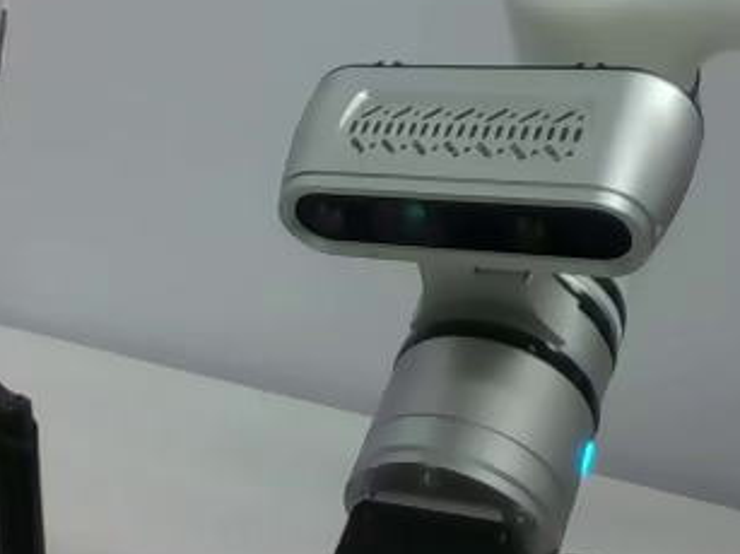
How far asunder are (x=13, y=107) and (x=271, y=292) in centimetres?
20.4

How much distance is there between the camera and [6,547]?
20.70 inches

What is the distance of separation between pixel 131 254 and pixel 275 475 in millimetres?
213

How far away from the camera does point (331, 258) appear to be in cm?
91.9

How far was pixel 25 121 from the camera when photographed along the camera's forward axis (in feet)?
3.03

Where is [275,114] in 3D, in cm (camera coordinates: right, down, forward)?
(-5.8, -10.1, 90.4)

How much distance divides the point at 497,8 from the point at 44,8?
0.28 m

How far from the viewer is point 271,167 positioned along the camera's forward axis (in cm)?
91.2

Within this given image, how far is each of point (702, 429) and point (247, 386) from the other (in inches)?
10.92

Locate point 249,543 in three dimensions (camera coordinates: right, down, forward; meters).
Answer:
(-0.058, 0.127, 0.706)

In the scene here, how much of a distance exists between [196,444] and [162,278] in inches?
6.22

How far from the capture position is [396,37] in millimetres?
885

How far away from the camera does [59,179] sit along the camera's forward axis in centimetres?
93.0

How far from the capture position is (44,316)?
37.45 inches

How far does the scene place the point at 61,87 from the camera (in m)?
0.92

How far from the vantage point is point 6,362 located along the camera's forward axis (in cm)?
88.3

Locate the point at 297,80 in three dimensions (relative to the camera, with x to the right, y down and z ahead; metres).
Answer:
(-0.044, -0.121, 0.897)

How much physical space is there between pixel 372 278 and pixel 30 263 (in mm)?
224
